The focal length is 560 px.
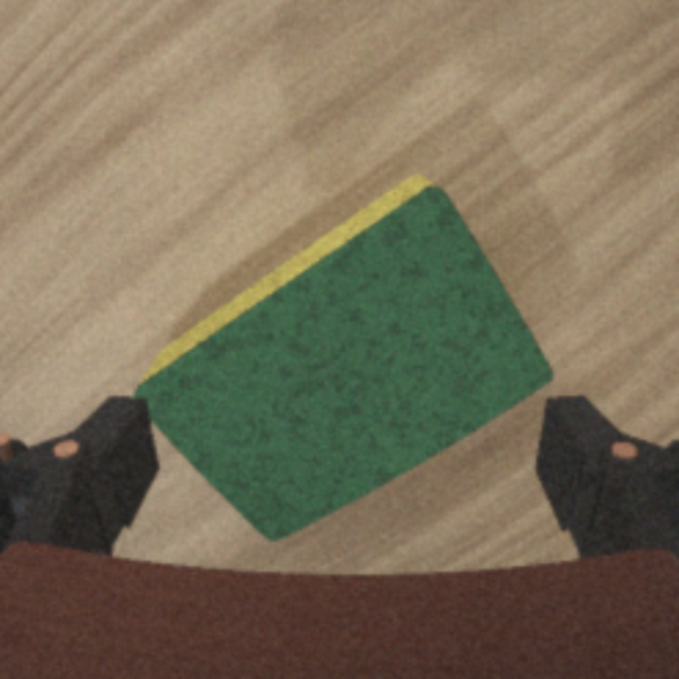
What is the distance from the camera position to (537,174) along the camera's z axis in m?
0.17

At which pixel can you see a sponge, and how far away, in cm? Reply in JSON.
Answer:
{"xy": [347, 364], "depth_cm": 15.4}

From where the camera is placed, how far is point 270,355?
15.3 centimetres

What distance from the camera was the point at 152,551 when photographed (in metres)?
0.22

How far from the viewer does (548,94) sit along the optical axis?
156mm

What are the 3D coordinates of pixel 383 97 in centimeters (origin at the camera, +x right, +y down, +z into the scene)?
(1.3, -7.2, 15.6)

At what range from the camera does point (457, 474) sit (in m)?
0.21

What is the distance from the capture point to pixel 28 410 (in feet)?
0.64

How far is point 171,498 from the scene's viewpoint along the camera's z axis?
211 mm

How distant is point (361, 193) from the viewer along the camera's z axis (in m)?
0.17
